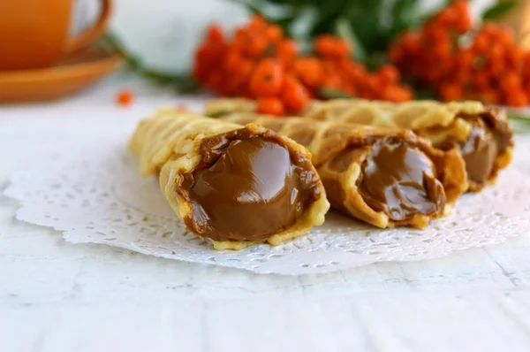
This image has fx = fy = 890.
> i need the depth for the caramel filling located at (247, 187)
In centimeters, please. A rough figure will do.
20
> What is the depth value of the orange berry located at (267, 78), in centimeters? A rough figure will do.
28
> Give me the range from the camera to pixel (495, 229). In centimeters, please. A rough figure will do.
22
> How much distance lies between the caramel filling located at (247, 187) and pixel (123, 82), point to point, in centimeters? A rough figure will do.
22
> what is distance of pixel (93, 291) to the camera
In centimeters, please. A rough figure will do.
19
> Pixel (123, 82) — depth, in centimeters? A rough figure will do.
41
